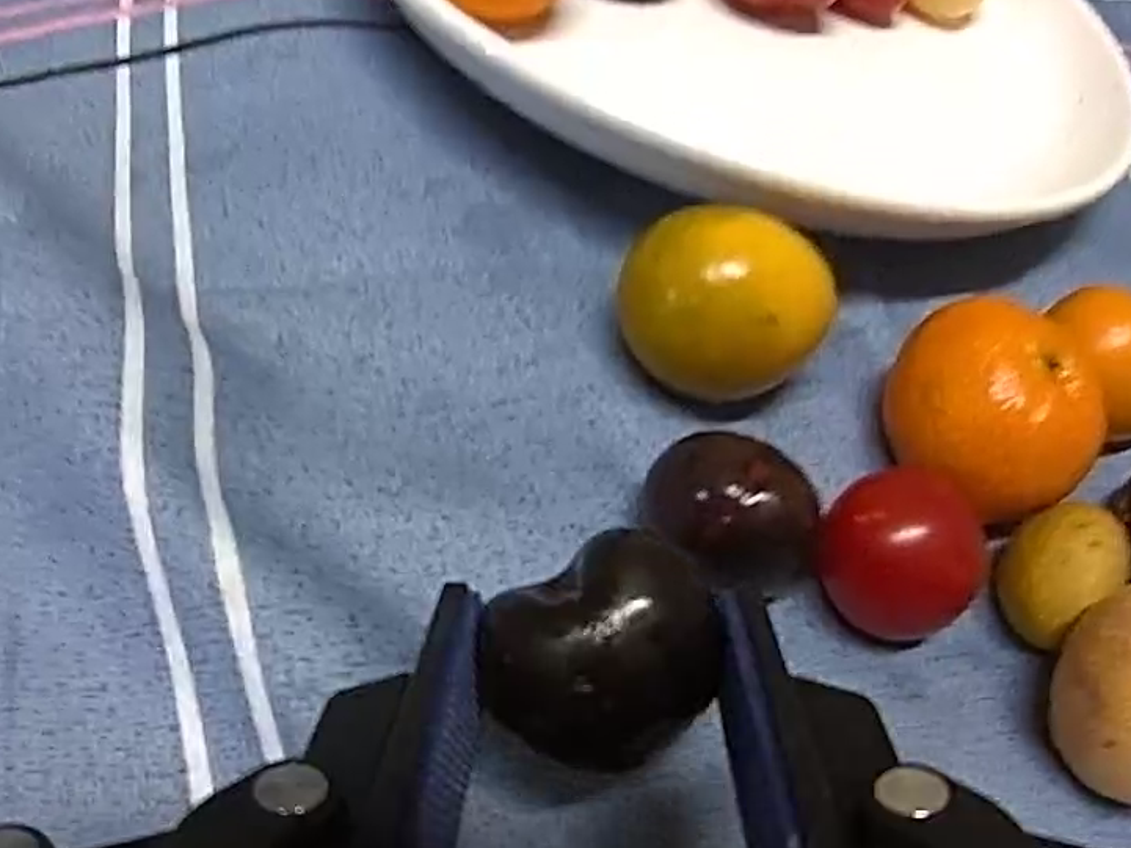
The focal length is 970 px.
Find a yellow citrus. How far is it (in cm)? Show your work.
Pixel: (720, 303)
Edge pixels: (632, 245), (807, 361)
Size in pixels = √((807 − 632)² + (361 − 245)²) = 210 px
True size ≈ 3.9 cm
Distance from the camera = focal length × true size / size in pixels = 970 × 3.9 / 210 = 18.0 cm
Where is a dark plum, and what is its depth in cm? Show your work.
Pixel: (728, 507)
Edge pixels: (663, 452), (811, 564)
Size in pixels = √((811 − 663)² + (564 − 452)²) = 186 px
True size ≈ 3.1 cm
Distance from the camera = focal length × true size / size in pixels = 970 × 3.1 / 186 = 16.2 cm
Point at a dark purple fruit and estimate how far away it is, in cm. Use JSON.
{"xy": [598, 671], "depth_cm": 10.5}
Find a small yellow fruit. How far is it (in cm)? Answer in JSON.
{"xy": [1061, 572], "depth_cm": 15.9}
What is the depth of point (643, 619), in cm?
10.8
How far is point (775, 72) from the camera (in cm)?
26.6
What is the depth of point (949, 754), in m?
0.152
